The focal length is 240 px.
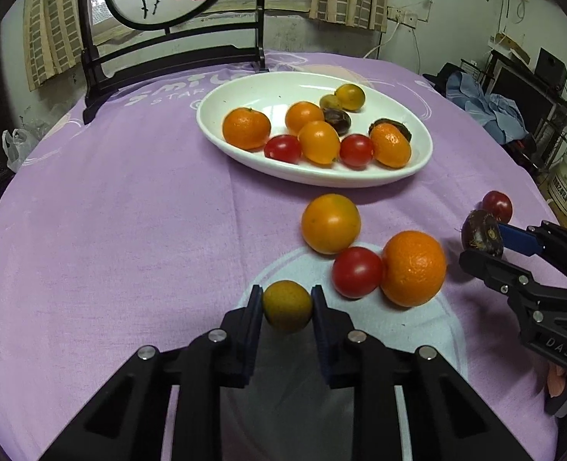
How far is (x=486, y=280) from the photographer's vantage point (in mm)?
106

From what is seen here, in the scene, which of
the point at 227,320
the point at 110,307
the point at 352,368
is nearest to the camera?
the point at 352,368

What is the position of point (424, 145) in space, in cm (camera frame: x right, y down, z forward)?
(14.6, -8.8, 20.3)

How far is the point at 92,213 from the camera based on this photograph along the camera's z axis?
0.528 ft

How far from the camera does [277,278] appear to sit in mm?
143

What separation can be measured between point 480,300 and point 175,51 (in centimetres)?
118.2

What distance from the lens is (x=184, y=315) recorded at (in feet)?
0.409

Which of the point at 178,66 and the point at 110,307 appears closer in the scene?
the point at 110,307

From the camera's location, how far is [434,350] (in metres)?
0.062

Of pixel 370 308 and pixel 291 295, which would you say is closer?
pixel 291 295

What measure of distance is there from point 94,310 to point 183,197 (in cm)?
11.2

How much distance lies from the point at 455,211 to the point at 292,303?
192 mm

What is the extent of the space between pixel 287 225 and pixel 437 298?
4.79 inches

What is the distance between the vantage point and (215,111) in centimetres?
23.5

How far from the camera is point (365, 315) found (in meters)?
0.130

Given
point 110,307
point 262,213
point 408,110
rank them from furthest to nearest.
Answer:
1. point 408,110
2. point 262,213
3. point 110,307

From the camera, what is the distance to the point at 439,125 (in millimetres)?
290

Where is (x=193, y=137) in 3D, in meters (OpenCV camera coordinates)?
(-0.096, -0.099, 0.225)

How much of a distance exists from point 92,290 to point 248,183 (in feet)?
0.488

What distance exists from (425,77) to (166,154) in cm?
134.1

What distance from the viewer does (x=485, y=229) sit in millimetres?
115

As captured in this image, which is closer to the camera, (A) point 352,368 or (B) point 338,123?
(A) point 352,368

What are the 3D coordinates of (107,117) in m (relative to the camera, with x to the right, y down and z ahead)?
(-0.291, -0.187, 0.276)
